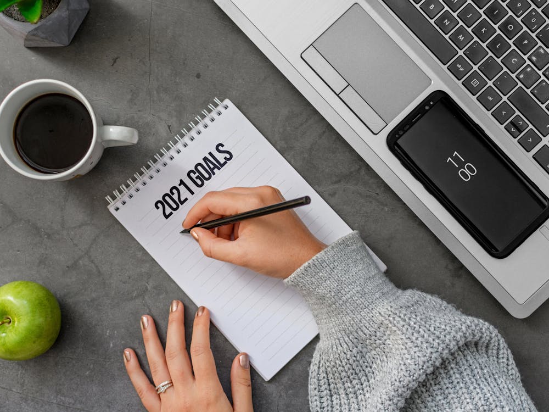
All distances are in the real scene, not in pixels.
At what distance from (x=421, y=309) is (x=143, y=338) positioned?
0.40m

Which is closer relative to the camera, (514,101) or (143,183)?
(514,101)

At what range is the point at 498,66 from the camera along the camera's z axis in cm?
55

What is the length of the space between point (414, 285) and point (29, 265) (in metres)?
0.56

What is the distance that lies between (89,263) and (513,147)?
595 millimetres

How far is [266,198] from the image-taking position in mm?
620

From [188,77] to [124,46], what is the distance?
0.10 metres

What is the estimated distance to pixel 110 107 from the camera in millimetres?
670

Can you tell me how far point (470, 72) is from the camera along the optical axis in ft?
1.83

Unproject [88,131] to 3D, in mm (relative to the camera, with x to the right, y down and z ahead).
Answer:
(-249, -100, 618)

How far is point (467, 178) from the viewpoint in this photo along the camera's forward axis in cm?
58

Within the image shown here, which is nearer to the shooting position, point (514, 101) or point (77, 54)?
point (514, 101)

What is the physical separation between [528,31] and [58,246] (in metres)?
0.68

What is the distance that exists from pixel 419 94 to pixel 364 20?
0.38 ft

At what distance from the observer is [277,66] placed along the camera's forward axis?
0.61 meters

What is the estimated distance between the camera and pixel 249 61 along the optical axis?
2.21 ft

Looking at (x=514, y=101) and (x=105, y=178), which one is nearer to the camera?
(x=514, y=101)

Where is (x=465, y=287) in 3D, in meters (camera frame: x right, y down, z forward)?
(0.28, 0.12, 0.67)

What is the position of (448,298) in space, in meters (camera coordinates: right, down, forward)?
(0.26, 0.14, 0.68)

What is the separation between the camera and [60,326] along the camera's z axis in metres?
0.67

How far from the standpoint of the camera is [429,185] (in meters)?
0.58
